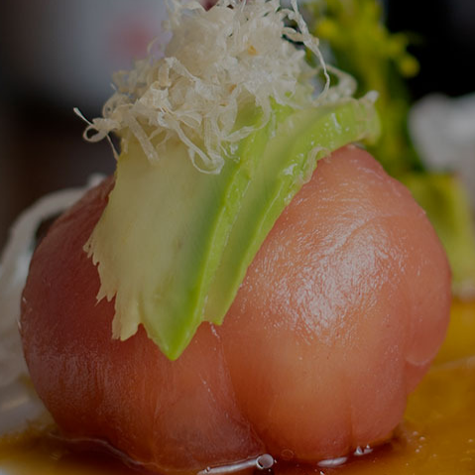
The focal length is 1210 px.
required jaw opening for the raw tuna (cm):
6
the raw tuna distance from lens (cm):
18
